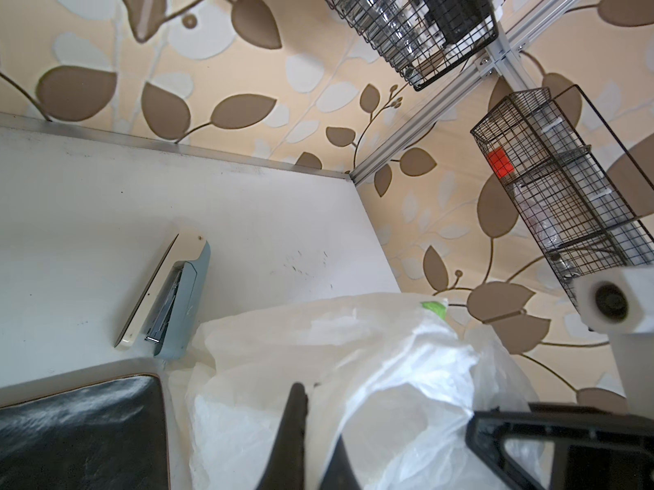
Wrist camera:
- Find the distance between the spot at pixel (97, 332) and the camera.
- Maybe 0.276 m.
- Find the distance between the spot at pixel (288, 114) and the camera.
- Maybe 0.518 m.
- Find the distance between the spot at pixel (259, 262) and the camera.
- Maybe 0.456 m.
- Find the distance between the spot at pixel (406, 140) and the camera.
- Maybe 0.735 m.
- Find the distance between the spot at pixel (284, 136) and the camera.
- Maybe 0.567 m.
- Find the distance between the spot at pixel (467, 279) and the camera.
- Maybe 0.679 m.
